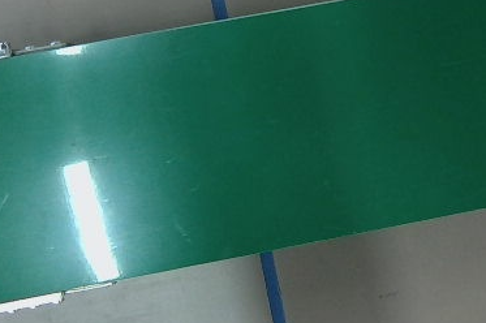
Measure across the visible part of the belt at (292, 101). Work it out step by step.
Real size: about 14.8 cm
Endpoints: (278, 12), (316, 240)
Apparent size = sqrt((316 - 278)^2 + (240 - 12)^2) = 231 px
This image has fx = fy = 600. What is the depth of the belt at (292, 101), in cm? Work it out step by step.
Distance = focal length * real size / apparent size = 600 * 14.8 / 231 = 38.4 cm
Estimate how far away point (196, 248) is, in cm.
38.4
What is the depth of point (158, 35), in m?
0.37
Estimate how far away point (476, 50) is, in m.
0.39
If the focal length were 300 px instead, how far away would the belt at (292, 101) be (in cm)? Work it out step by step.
Distance = focal length * real size / apparent size = 300 * 14.8 / 231 = 19.2 cm
